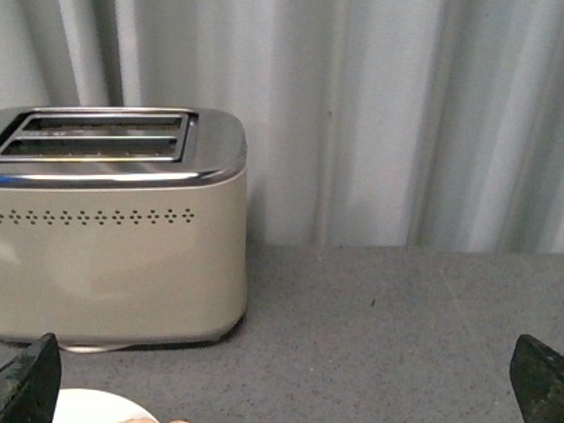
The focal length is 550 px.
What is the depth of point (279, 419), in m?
0.439
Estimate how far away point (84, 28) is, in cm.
55.5
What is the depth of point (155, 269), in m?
0.451
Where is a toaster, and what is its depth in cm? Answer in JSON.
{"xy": [98, 219], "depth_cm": 42.5}
